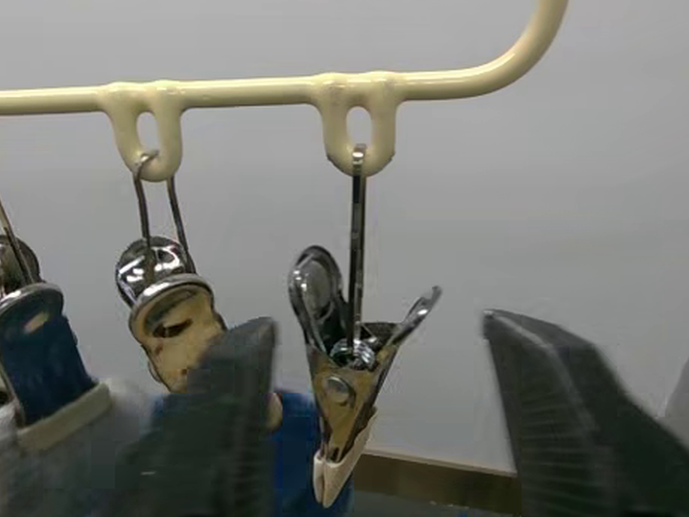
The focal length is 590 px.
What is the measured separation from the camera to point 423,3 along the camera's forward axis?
0.650m

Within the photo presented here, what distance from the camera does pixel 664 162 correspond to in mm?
680

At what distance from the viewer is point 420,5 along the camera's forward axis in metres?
0.652

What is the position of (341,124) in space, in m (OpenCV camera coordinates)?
(-0.001, -0.037, 0.164)

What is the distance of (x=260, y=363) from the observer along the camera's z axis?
85 millimetres

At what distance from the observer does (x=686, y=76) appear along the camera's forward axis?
63.7 centimetres

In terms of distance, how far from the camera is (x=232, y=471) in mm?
66

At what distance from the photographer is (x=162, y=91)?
172mm

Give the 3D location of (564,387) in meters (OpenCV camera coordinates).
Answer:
(0.029, 0.017, 0.076)

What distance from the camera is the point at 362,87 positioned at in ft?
0.517

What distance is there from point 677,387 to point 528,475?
0.824 metres

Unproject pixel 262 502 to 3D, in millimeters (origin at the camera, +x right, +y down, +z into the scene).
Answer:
(-11, 32, 74)

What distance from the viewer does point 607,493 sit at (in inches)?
2.56
